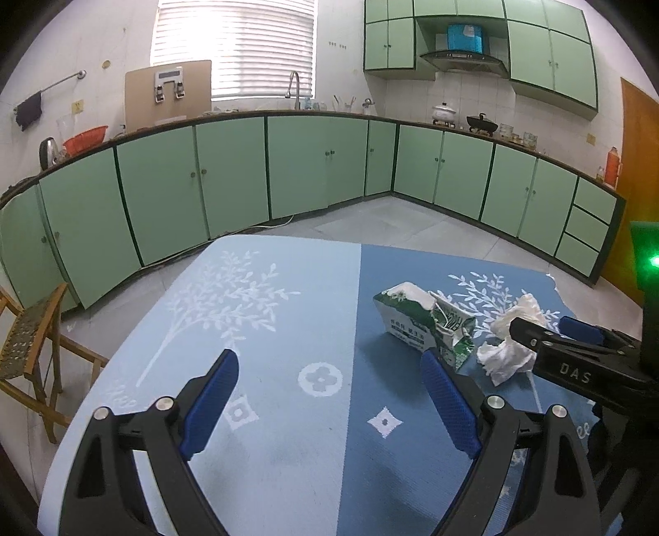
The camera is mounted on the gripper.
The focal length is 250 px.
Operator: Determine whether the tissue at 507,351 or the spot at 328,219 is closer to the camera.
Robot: The closer one is the tissue at 507,351.
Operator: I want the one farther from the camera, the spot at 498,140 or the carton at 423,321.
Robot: The spot at 498,140 is farther.
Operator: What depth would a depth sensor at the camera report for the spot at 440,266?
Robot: Looks like 31.4 cm.
